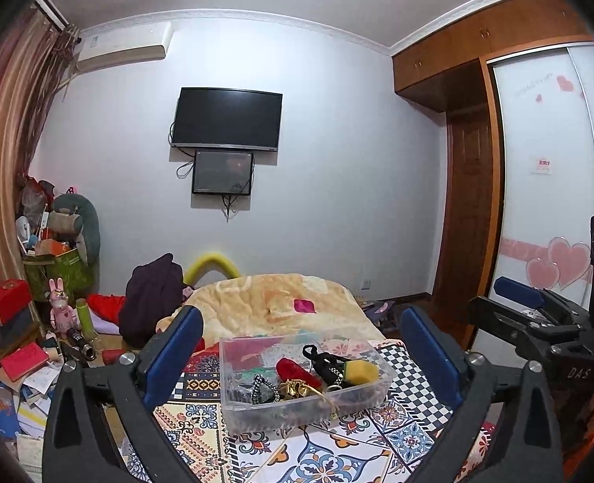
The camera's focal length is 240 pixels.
the depth at the surface at 142,213, in metres? Format: JSON

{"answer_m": 1.44}

Is the camera closer to the surface at 249,314 than to the surface at 455,73? Format: JSON

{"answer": true}

Which sits closer to the camera, the surface at 244,368 or the surface at 326,40, in this frame? Format: JSON

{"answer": "surface at 244,368"}

I'm wondering how far the surface at 249,314 is from the surface at 142,213. Report lengths in metres. Format: JSON

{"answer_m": 1.17}

The surface at 110,226 is how far from the camera, in metres? Format: JSON

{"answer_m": 1.37}

Taking 0.63 m as the threshold, is the surface at 238,44 beyond it from the camera? Format: JSON

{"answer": true}

